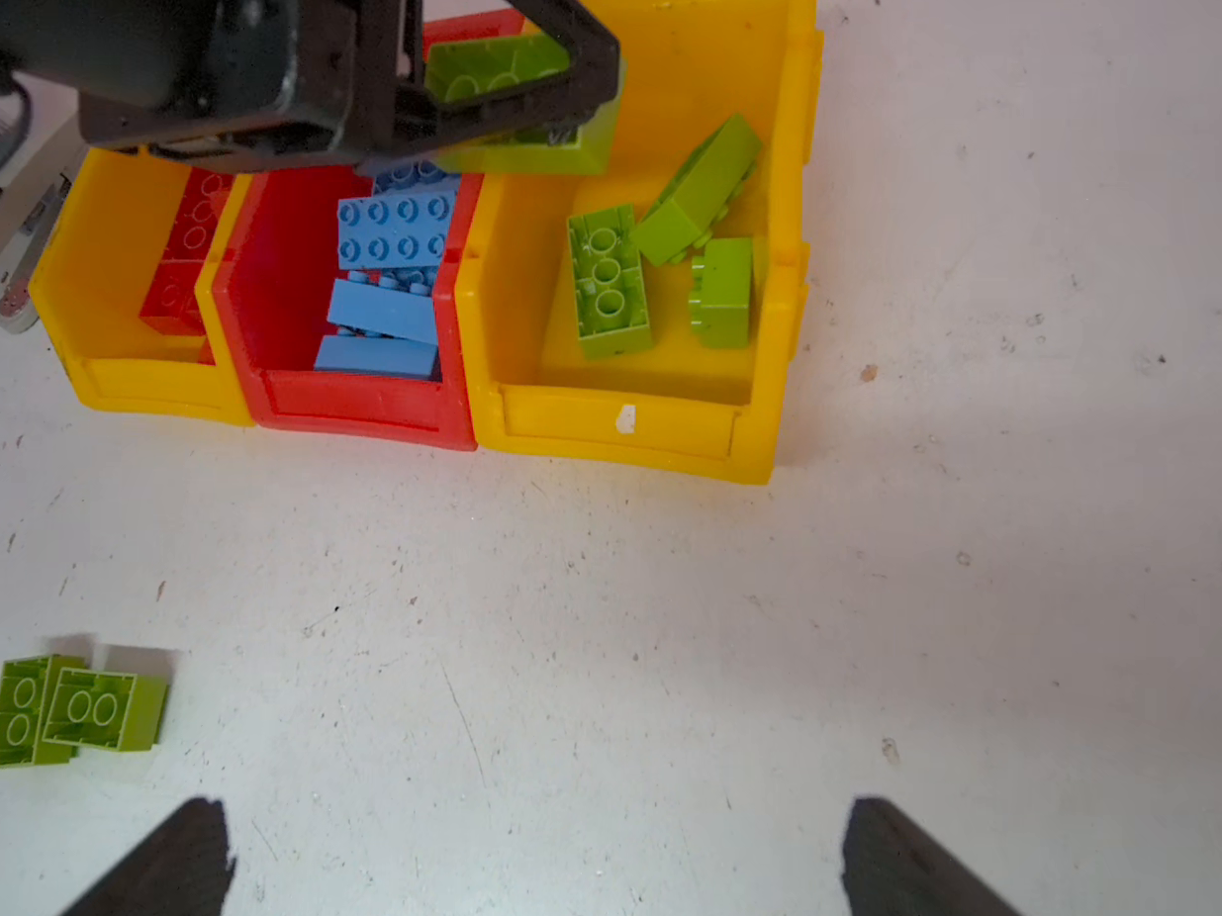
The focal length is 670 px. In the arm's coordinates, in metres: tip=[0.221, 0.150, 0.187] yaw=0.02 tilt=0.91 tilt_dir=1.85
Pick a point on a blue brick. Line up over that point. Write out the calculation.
Blue brick: at (390, 313)
Spot straight below the gripper: (670, 782)
Error right in the image ≈ -0.103 m
Error up in the image ≈ 0.184 m
Image right, in the arm's axes = (cos(yaw), sin(yaw)) = (cos(0.02), sin(0.02)) = (1.000, 0.020)
Image up, in the arm's axes = (-sin(yaw), cos(yaw)) = (-0.020, 1.000)
Move = error right × image right + error up × image up = -0.103 × (1.000, 0.020) + 0.184 × (-0.020, 1.000) = (-0.107, 0.182) m
Target = tip + move = (0.221, 0.150) + (-0.107, 0.182) = (0.114, 0.332) m
Length of the move = √((-0.107)² + 0.182²) = 0.211 m
Lined up before moving (within 0.02 m)? 0.211 ≥ 0.02, so no
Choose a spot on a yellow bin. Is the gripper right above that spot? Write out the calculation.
Yellow bin: at (680, 407)
Spot straight below the gripper: (670, 782)
Error right in the image ≈ 0.020 m
Error up in the image ≈ 0.122 m
Image right, in the arm's axes = (cos(yaw), sin(yaw)) = (cos(0.02), sin(0.02)) = (1.000, 0.020)
Image up, in the arm's axes = (-sin(yaw), cos(yaw)) = (-0.020, 1.000)
Move = error right × image right + error up × image up = 0.020 × (1.000, 0.020) + 0.122 × (-0.020, 1.000) = (0.018, 0.122) m
Target = tip + move = (0.221, 0.150) + (0.018, 0.122) = (0.239, 0.272) m
Length of the move = √(0.018² + 0.122²) = 0.123 m
Lined up (within 0.02 m)? 0.123 ≥ 0.02, so no
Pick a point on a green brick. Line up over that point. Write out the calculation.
Green brick: at (674, 229)
Spot straight below the gripper: (670, 782)
Error right in the image ≈ 0.025 m
Error up in the image ≈ 0.199 m
Image right, in the arm's axes = (cos(yaw), sin(yaw)) = (cos(0.02), sin(0.02)) = (1.000, 0.020)
Image up, in the arm's axes = (-sin(yaw), cos(yaw)) = (-0.020, 1.000)
Move = error right × image right + error up × image up = 0.025 × (1.000, 0.020) + 0.199 × (-0.020, 1.000) = (0.021, 0.200) m
Target = tip + move = (0.221, 0.150) + (0.021, 0.200) = (0.242, 0.350) m
Length of the move = √(0.021² + 0.200²) = 0.201 m
Lined up before moving (within 0.02 m)? 0.201 ≥ 0.02, so no
